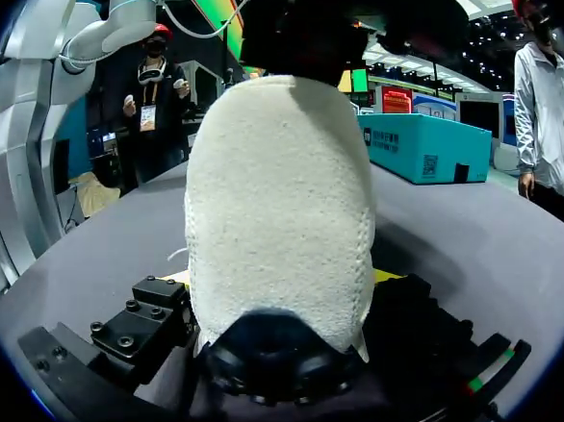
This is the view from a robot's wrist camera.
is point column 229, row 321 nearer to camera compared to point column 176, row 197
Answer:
Yes.
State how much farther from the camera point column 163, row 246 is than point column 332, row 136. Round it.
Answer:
5 inches.
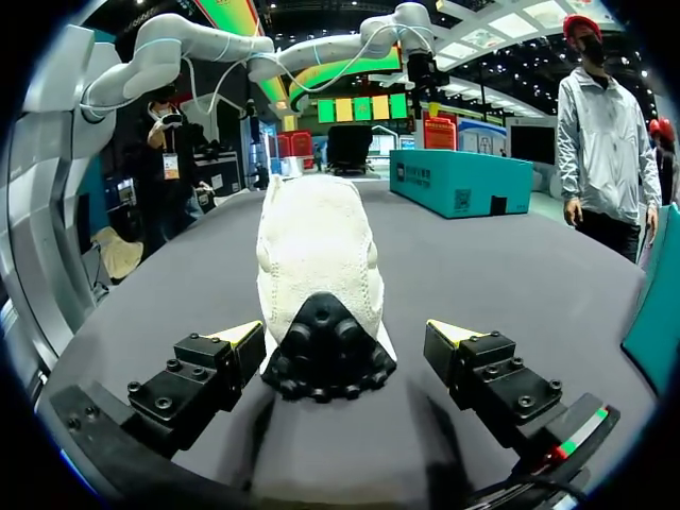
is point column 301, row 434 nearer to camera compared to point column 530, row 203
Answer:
Yes.
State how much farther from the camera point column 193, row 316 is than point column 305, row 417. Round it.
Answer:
3 inches.
